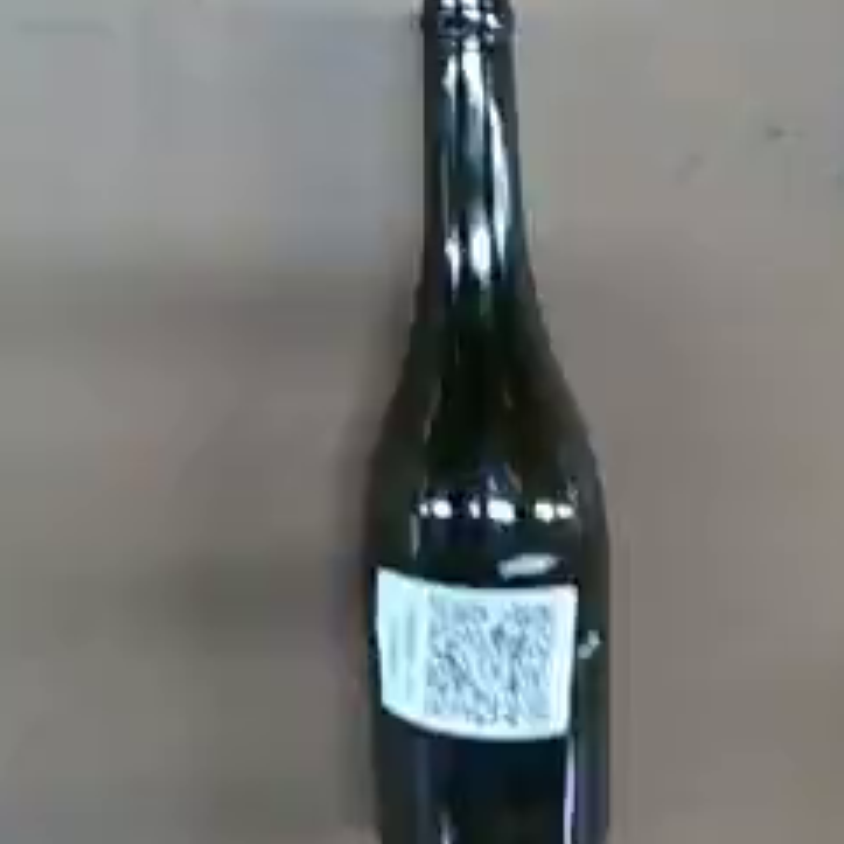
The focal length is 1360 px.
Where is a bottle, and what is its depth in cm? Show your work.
Pixel: (492, 551)
Opposite edges: (376, 446), (590, 446)
Apparent size = 590 - 376 = 214 px
True size ≈ 7.0 cm
Depth = focal length * true size / apparent size = 1360 * 7.0 / 214 = 44.5 cm
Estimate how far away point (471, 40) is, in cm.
40.6
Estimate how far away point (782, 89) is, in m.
0.479
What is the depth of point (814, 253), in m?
0.501
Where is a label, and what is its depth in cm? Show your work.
Pixel: (485, 656)
Opposite edges: (376, 649), (571, 667)
Apparent size = sqrt((571 - 376)^2 + (667 - 649)^2) = 196 px
True size ≈ 6.4 cm
Depth = focal length * true size / apparent size = 1360 * 6.4 / 196 = 44.4 cm
